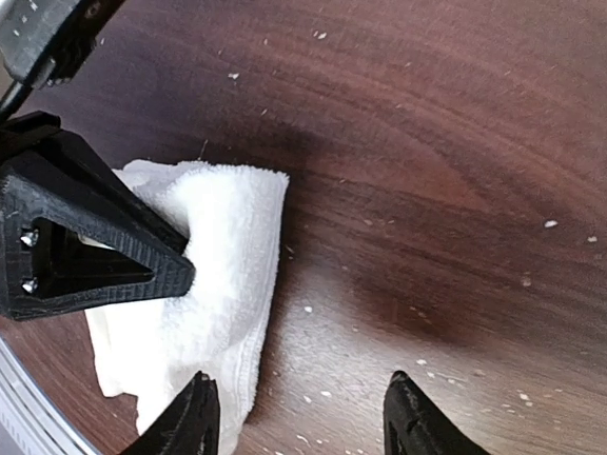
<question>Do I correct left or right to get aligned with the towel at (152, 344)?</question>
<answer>left</answer>
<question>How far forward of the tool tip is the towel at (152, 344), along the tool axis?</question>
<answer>about 0.038 m</answer>
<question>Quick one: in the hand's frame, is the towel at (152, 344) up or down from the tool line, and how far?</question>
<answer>down 0.025 m</answer>
